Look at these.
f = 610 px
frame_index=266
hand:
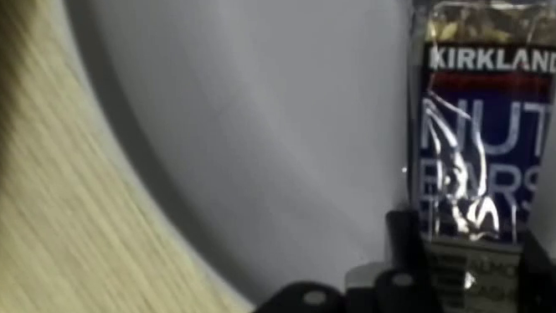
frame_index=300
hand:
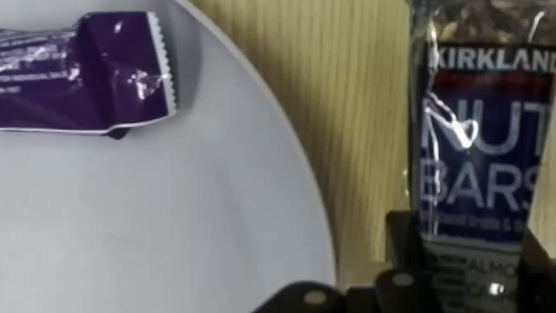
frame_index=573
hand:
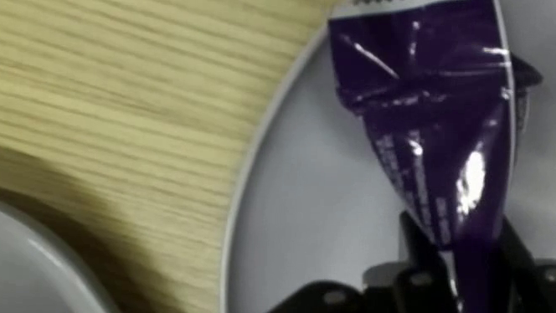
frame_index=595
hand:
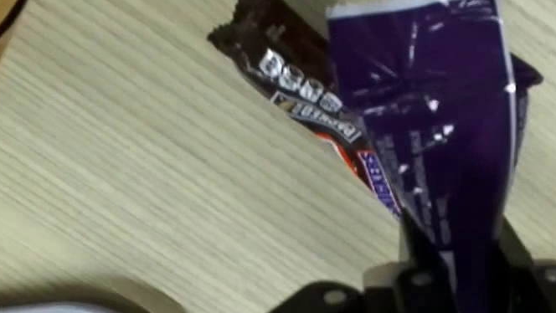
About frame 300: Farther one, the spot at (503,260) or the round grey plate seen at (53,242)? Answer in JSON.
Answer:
{"answer": "round grey plate seen at (53,242)"}
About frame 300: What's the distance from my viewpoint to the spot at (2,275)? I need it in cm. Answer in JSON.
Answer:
{"answer_cm": 25.4}
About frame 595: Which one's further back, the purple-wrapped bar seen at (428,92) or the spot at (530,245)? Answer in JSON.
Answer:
{"answer": "spot at (530,245)"}
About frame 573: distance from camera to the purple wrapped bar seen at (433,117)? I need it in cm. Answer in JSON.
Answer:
{"answer_cm": 13.4}
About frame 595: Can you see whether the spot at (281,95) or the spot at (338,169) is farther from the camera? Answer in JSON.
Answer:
{"answer": "spot at (338,169)"}
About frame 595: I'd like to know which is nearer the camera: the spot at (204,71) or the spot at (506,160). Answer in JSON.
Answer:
{"answer": "spot at (506,160)"}
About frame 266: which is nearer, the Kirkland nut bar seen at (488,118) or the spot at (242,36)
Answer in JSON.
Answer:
{"answer": "Kirkland nut bar seen at (488,118)"}
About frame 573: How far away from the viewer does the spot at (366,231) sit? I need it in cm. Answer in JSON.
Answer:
{"answer_cm": 17.9}
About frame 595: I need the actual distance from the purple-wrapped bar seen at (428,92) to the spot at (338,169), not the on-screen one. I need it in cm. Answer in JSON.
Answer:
{"answer_cm": 13.0}
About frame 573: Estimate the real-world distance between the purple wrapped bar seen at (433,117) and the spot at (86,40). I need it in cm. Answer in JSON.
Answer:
{"answer_cm": 10.6}
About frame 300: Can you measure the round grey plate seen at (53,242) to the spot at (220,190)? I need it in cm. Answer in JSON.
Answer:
{"answer_cm": 7.1}
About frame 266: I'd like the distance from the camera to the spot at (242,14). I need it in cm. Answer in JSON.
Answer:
{"answer_cm": 16.2}
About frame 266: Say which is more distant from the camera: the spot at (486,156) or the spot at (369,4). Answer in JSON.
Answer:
{"answer": "spot at (369,4)"}
